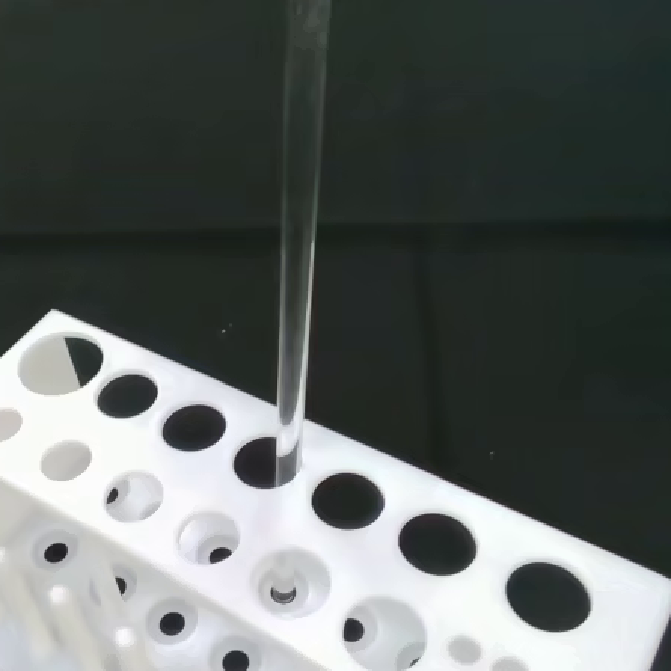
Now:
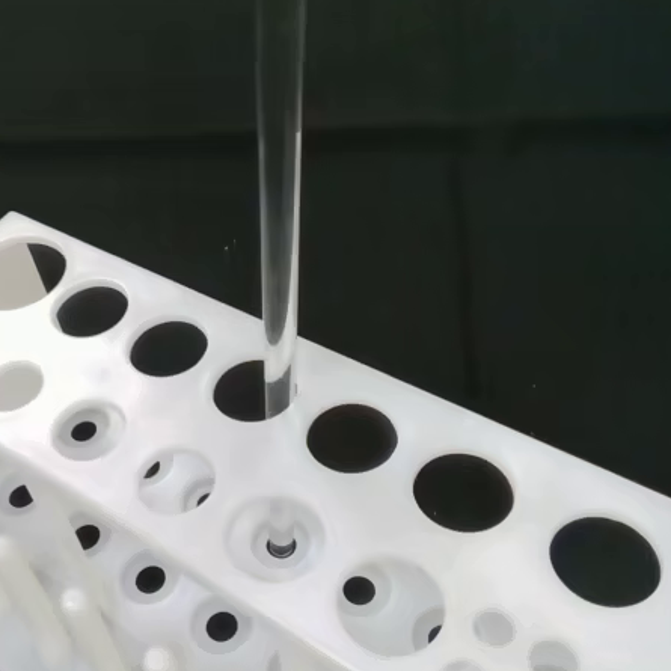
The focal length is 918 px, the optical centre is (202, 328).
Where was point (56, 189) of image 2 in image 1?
[70, 276]
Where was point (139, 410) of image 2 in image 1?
[173, 479]
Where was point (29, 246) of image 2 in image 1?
[66, 339]
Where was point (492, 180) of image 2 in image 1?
[452, 270]
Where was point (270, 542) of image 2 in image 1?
[274, 589]
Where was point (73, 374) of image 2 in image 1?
[116, 450]
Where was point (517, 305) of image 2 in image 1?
[476, 381]
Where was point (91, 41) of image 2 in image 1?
[94, 140]
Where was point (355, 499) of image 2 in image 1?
[352, 551]
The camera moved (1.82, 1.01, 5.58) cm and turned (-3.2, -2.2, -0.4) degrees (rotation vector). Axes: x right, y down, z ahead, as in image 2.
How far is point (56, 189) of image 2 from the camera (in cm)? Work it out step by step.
Match in image 1: (70, 276)
Lens distortion: small
Corrected for the turn = (70, 276) rotated by (3.2, 2.2, 0.4) degrees = (106, 224)
Parallax in x = 106 − 56 = 50 px
Pixels from centre = 106 − 202 = -96 px
Depth = (focal length × move right − pixels from centre × move ahead) / parallax = (918 × 1.82 − (-96) × 5.58) / 50 = (1670.76 − (-535.68)) / 50 = 2206.44 / 50 = 44.1 cm
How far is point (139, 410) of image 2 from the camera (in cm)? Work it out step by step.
Match in image 1: (173, 479)
Lens distortion: small
Corrected for the turn = (173, 479) rotated by (3.2, 2.2, 0.4) degrees = (207, 427)
Parallax in x = 207 − 139 = 68 px
Pixels from centre = 207 − 202 = 5 px
Depth = (focal length × move right − pixels from centre × move ahead) / parallax = (918 × 1.82 − 5 × 5.58) / 68 = (1670.76 − 27.9) / 68 = 1642.86 / 68 = 24.2 cm
